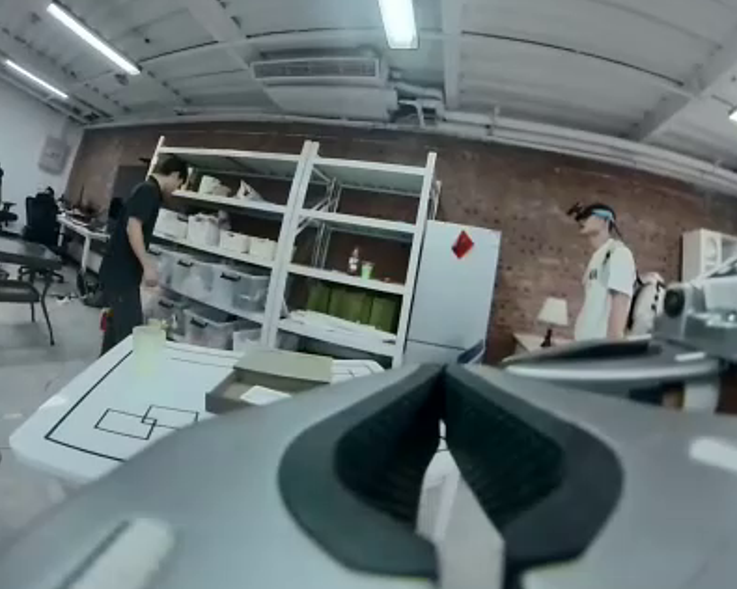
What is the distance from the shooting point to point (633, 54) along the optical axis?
0.96 m

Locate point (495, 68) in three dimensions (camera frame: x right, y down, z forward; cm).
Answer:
(98.4, -184.3, 165.6)

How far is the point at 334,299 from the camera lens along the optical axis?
2.32m

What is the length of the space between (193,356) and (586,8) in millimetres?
2628

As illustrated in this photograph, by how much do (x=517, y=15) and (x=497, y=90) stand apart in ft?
2.83

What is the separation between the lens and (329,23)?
5.267ft

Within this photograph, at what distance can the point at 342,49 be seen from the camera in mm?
1901

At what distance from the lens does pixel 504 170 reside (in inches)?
89.10

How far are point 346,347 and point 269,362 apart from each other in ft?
6.02

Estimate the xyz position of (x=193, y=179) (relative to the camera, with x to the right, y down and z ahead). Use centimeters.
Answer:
(-191.6, -110.6, 270.8)

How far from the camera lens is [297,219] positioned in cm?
212.7

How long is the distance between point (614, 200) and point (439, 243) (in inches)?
76.89

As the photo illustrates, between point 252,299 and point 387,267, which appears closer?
point 252,299

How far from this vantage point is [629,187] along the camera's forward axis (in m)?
1.91

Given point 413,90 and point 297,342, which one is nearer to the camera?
point 413,90

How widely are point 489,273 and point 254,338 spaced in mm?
1957

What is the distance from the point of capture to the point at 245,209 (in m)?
2.71

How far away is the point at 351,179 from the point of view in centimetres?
240.1

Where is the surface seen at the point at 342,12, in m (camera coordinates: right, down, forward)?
(-0.318, -2.040, 1.463)

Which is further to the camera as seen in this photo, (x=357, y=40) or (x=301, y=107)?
(x=301, y=107)

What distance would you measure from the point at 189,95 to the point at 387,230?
3.79 m

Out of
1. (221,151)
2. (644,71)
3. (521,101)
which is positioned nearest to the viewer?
(644,71)

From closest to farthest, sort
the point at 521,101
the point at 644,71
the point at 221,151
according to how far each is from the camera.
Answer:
the point at 644,71, the point at 521,101, the point at 221,151
